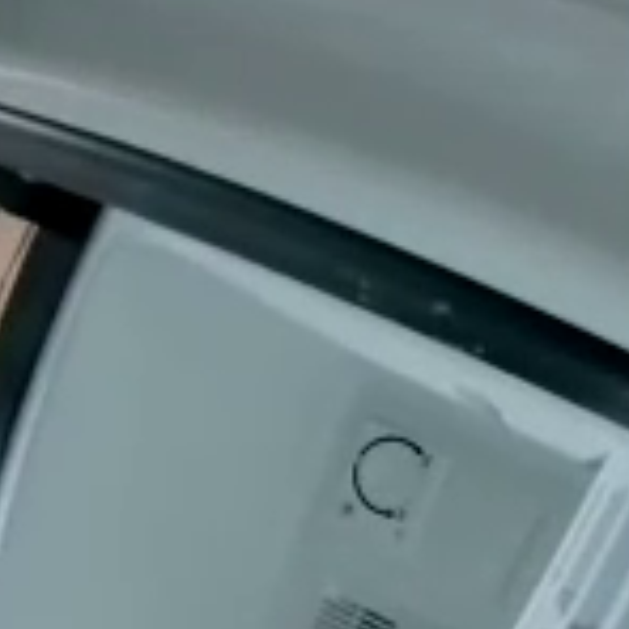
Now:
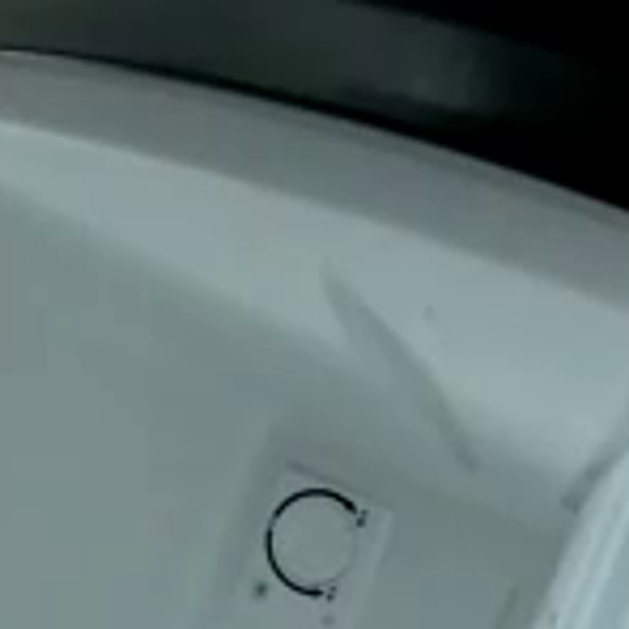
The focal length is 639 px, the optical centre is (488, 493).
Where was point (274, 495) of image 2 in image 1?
[359, 440]
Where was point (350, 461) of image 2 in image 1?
[419, 420]
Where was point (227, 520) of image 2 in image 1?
[319, 465]
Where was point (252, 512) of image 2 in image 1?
[341, 455]
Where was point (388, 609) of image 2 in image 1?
[444, 529]
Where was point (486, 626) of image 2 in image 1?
[515, 546]
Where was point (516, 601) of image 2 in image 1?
[539, 528]
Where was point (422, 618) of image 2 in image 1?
[469, 537]
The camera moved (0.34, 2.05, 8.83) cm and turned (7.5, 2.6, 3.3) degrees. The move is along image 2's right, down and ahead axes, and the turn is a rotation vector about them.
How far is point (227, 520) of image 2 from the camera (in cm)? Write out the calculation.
Same point in image 1: (319, 465)
Lens distortion: too large to triangulate
Estimated depth ≈ 26.7 cm
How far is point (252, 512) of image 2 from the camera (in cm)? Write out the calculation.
Same point in image 1: (341, 455)
Lens distortion: too large to triangulate
Estimated depth ≈ 26.9 cm
